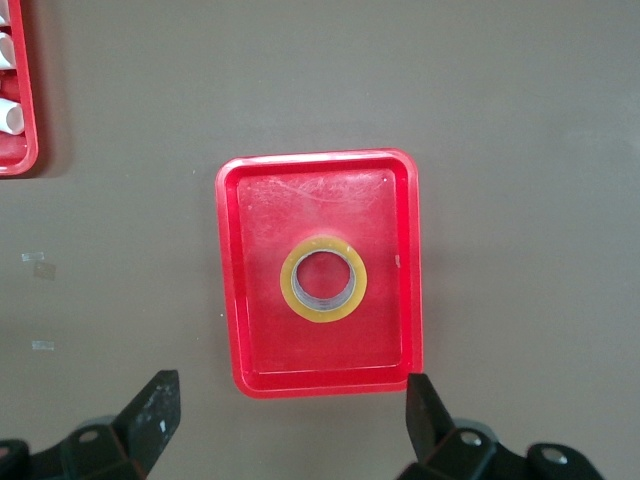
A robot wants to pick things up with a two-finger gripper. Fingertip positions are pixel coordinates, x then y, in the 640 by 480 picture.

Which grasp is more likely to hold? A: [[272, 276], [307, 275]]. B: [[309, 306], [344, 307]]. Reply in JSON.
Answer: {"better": "A", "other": "too_narrow"}

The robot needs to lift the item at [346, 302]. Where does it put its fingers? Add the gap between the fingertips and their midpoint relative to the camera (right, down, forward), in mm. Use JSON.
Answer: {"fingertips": [[342, 275], [371, 275]], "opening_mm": 40, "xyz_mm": [47, 46, 529]}

